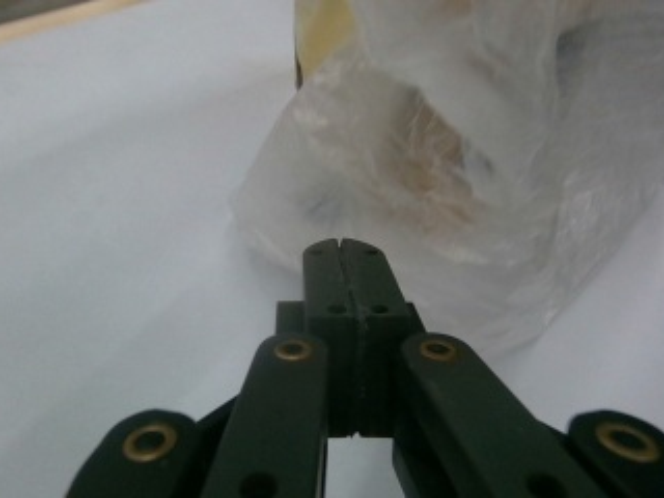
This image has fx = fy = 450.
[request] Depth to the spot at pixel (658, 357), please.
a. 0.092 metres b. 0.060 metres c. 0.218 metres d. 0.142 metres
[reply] c
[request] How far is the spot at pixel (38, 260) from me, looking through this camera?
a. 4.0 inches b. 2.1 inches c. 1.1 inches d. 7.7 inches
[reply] d
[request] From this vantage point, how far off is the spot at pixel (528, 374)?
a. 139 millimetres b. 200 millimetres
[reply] b
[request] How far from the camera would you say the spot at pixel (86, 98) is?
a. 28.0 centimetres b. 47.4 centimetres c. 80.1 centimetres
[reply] a
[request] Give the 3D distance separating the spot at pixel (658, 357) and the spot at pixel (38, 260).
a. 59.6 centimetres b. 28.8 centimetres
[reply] b
